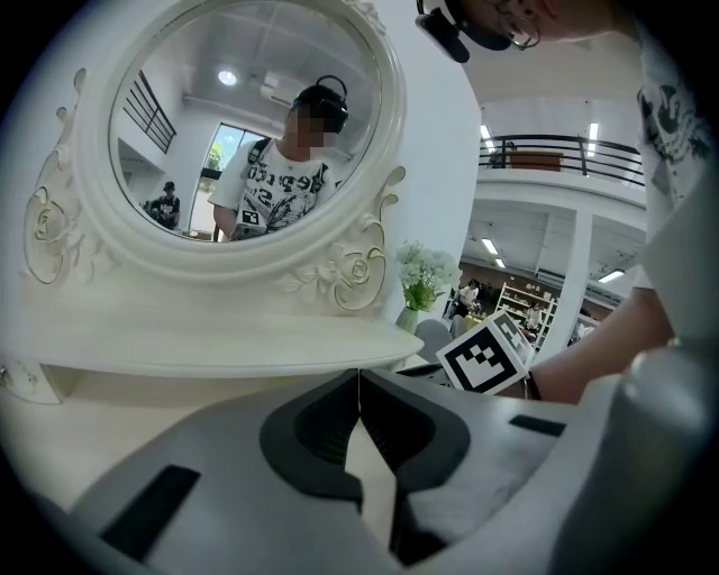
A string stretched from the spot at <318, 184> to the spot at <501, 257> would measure 5318 millimetres.
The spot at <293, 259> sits 235 millimetres from the camera.
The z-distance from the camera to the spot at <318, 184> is 251 millimetres.
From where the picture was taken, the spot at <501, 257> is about 3798 millimetres away.
